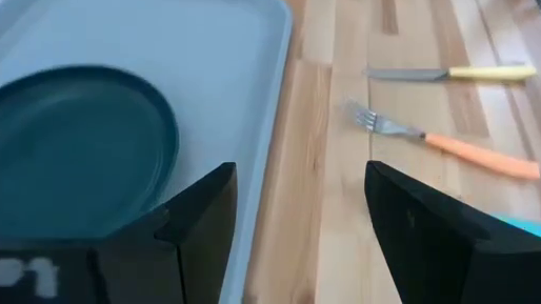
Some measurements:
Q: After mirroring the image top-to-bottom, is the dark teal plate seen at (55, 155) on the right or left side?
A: left
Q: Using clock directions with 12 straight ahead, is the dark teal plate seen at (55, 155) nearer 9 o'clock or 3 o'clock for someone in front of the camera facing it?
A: 3 o'clock
